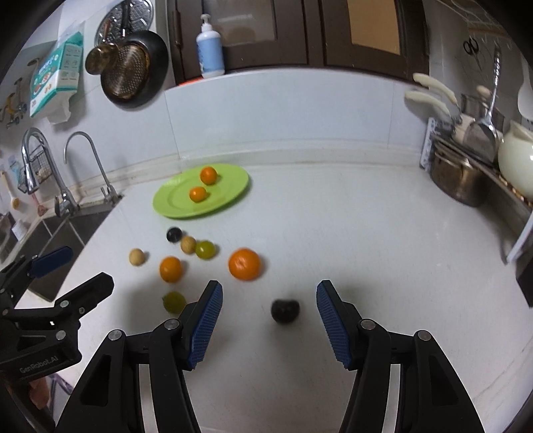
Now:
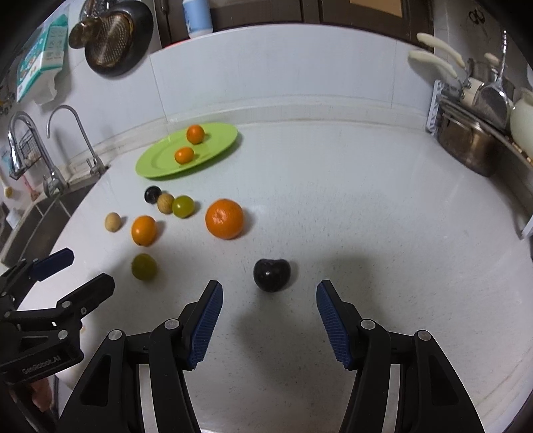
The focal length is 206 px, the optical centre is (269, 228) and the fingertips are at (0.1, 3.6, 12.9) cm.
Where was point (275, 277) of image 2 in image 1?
[288, 313]
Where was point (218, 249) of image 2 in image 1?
[238, 289]
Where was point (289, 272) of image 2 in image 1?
[299, 308]
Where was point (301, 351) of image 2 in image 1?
[310, 367]
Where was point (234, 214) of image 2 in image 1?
[253, 261]
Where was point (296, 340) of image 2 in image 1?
[304, 360]
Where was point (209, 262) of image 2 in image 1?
[231, 299]
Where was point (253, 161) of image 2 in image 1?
[263, 207]
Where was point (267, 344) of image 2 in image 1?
[281, 363]
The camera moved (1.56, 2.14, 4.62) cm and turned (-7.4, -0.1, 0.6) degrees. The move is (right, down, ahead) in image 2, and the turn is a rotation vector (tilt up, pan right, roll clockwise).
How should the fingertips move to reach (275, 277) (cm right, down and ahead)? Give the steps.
Match in image 1: (288, 313)
Lens distortion: too large to triangulate
Depth by eye ≈ 15.4 cm
Right of the camera = (x − centre x) × depth ÷ focal length = (275 − 269) × 15.4 ÷ 206 = 0.4 cm
Down from the camera = (y − centre y) × depth ÷ focal length = (277 − 228) × 15.4 ÷ 206 = 3.7 cm
From the fingertips = (right, down, depth) − fingertips = (0.4, 3.7, 15.4) − (0.1, 3.6, 12.9) = (0.3, 0.1, 2.5) cm
Would the fingertips close on that exact spot? no
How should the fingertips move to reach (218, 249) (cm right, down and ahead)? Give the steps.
Match in image 1: (238, 289)
Lens distortion: small
Without the rotation = (238, 289) rotated by (7.4, 0.1, -0.6) degrees = (240, 261)
Disparity in x = 240 − 218 = 22 px
Pixels from centre = 240 − 269 = -29 px
Depth = (focal length × move right − pixels from centre × move ahead) ÷ disparity = (206 × 1.56 − (-29) × 4.62) ÷ 22 = (321.36 − (-133.98)) ÷ 22 = 455.34 ÷ 22 = 20.7 cm
Right of the camera ≈ -5.3 cm
Down from the camera ≈ 2.1 cm
From the fingertips = (right, down, depth) − fingertips = (-5.3, 2.1, 20.7) − (0.1, 3.6, 12.9) = (-5.4, -1.5, 7.8) cm
Would the fingertips close on that exact spot? no
